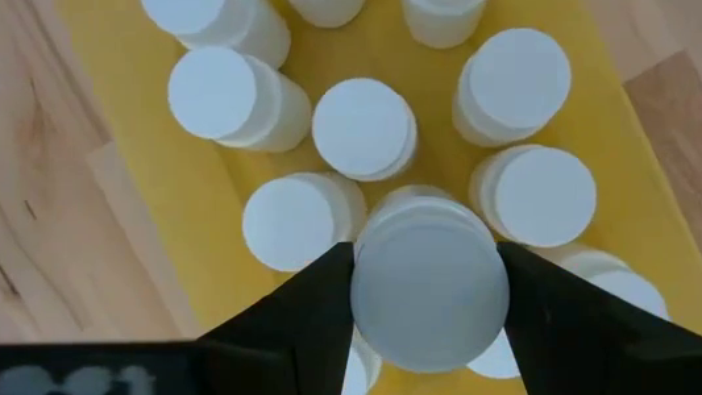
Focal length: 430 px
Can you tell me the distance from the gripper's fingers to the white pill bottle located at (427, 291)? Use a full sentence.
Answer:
The distance from the fingertips to the white pill bottle located at (427, 291) is 0.017 meters.
